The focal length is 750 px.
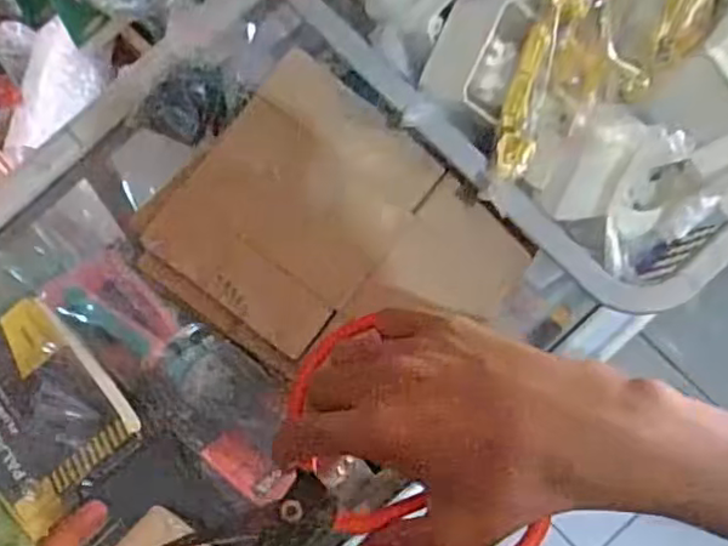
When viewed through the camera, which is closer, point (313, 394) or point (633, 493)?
point (633, 493)

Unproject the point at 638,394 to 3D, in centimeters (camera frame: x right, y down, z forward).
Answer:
(11.1, 5.3, 32.3)

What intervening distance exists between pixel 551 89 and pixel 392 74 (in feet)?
0.306

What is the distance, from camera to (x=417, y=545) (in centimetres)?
34.3

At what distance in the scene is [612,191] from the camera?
460 millimetres

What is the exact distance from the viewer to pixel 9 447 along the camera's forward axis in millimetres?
582

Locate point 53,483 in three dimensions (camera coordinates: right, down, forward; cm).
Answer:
(-26.1, 17.6, 57.9)

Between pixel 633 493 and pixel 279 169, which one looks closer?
pixel 633 493

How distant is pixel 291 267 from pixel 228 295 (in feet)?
0.146

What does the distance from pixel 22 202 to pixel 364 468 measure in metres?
0.326

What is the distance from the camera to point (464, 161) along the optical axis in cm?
47.1

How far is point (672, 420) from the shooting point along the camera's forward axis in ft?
1.040

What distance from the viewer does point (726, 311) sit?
70.92 inches

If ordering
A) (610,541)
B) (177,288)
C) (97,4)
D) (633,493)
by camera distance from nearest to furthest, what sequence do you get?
(633,493), (97,4), (177,288), (610,541)

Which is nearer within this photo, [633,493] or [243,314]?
[633,493]

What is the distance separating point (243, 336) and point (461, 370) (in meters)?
0.186

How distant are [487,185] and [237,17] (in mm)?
239

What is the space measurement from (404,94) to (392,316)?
161mm

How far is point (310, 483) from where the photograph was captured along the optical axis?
36.1 centimetres

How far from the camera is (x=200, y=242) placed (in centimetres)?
48.0

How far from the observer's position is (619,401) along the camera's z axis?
1.060ft

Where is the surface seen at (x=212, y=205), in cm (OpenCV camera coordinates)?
(-10.0, -4.1, 48.7)

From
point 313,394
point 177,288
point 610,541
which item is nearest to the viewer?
point 313,394
